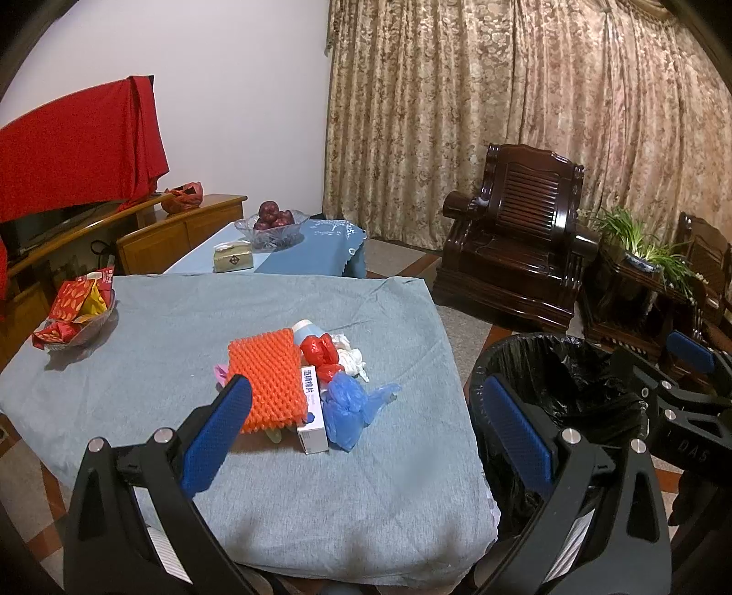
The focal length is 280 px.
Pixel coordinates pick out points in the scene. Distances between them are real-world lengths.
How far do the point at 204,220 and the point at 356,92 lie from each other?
5.918 ft

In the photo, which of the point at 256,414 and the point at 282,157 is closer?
the point at 256,414

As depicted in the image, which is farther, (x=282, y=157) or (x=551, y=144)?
(x=282, y=157)

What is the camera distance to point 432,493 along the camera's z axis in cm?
25.5

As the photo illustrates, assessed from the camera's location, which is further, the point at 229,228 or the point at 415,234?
the point at 415,234

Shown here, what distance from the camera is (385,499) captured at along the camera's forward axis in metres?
0.26

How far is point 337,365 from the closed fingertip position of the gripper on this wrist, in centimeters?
26.1

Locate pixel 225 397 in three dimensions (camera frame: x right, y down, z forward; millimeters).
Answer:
(-52, 35, 88)

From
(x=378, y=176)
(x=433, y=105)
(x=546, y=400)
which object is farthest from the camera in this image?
(x=378, y=176)

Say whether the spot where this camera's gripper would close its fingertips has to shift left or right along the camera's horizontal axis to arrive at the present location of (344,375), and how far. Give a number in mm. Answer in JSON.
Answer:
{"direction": "left", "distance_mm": 29}

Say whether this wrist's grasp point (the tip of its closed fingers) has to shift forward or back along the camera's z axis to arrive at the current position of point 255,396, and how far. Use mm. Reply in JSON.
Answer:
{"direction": "forward", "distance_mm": 153}

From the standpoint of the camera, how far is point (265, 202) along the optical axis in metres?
0.88

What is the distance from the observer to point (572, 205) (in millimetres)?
1381

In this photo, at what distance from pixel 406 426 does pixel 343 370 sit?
116 millimetres

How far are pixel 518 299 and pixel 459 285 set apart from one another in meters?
0.33

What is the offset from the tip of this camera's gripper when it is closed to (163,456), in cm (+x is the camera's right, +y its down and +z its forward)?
(-5.7, 0.9, -7.7)

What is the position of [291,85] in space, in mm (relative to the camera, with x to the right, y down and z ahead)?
(-652, -1828, 1812)

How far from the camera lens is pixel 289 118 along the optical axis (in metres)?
1.97

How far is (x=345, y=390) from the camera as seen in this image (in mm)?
317

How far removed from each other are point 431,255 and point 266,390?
6.956ft

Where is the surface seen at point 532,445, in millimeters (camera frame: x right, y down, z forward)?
(51, 45, 68)

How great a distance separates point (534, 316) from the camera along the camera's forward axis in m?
1.26

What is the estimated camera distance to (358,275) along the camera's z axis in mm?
1335

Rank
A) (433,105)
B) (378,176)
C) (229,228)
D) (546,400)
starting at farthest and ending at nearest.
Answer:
(378,176)
(433,105)
(229,228)
(546,400)

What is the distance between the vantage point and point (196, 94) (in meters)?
1.20

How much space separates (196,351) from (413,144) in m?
2.22

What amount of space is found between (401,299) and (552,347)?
34.1cm
